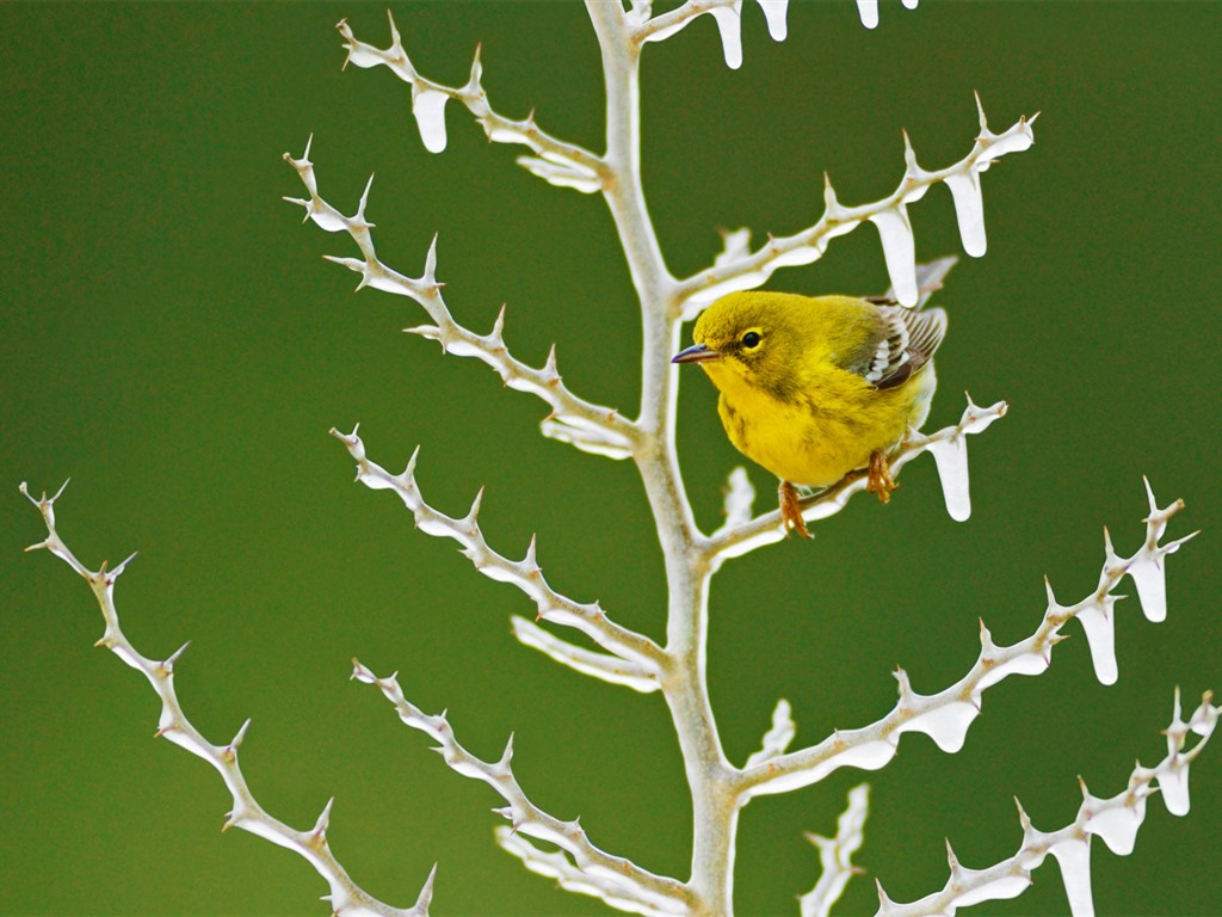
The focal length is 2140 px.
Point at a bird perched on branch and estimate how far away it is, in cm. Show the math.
Location: (818, 385)
Edge pixels: (673, 359), (927, 401)
Apparent size = √((927 − 673)² + (401 − 359)²) = 257 px
True size ≈ 8.4 cm
Distance = focal length × true size / apparent size = 2140 × 8.4 / 257 = 69.9 cm
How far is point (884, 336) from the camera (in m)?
0.728
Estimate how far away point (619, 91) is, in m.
0.535
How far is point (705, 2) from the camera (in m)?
0.521
